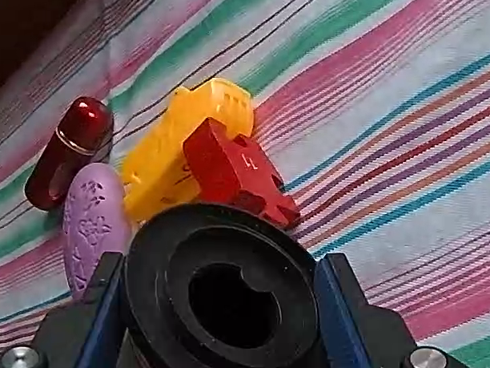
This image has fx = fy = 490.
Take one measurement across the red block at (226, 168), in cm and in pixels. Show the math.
Actual span ~ 4.6 cm
Endpoints: (183, 146), (294, 203)
Apparent span = sqrt((294 - 183)**2 + (203 - 146)**2) = 125 px
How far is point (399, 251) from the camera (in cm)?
14.5
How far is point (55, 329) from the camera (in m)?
0.088
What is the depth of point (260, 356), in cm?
10.1
